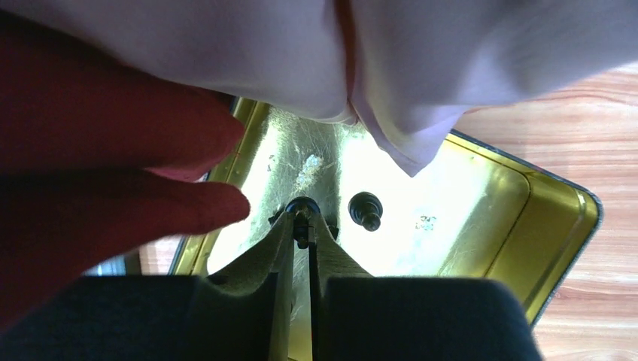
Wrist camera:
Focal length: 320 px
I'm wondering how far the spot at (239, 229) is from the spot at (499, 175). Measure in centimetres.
16 centimetres
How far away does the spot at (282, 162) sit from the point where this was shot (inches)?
8 inches
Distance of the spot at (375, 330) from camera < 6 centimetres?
Yes
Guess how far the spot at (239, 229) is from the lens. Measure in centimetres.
20 centimetres
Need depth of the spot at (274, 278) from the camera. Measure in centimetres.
7 centimetres
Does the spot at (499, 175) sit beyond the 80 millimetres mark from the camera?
Yes
